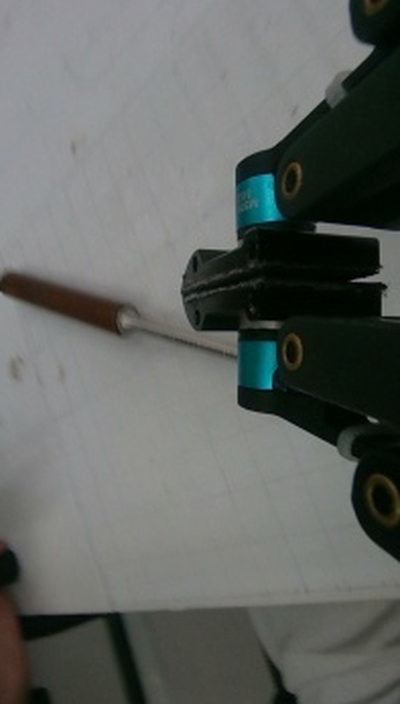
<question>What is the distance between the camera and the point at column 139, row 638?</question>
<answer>140.4 cm</answer>
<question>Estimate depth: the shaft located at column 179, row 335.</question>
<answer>21.1 cm</answer>
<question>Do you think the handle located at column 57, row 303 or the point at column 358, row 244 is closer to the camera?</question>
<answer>The point at column 358, row 244</answer>
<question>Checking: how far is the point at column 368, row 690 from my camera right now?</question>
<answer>26.2 cm</answer>
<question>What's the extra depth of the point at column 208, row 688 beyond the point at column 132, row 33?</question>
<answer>102.3 cm</answer>
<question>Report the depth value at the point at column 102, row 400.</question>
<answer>25.9 cm</answer>
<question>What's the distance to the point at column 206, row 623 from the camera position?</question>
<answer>121.6 cm</answer>
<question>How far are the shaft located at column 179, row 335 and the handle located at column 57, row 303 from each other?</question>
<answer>8.4 cm</answer>
